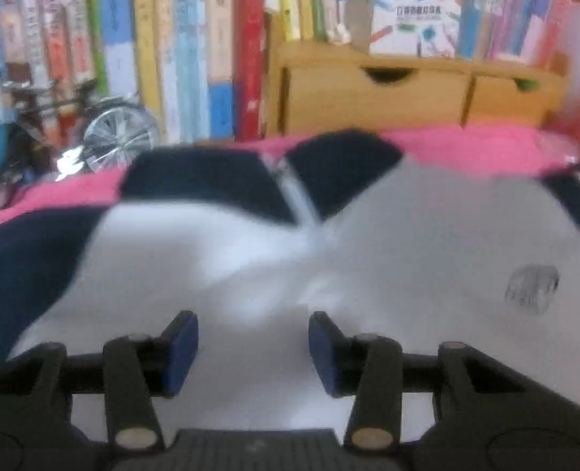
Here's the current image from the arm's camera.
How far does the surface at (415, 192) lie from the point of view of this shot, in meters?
0.259 meters.
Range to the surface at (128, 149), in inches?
12.1 inches.
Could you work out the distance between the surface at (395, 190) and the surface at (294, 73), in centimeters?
14.4 centimeters.
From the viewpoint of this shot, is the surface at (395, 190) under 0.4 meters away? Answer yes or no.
Yes.
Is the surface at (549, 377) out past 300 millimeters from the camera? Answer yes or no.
No.
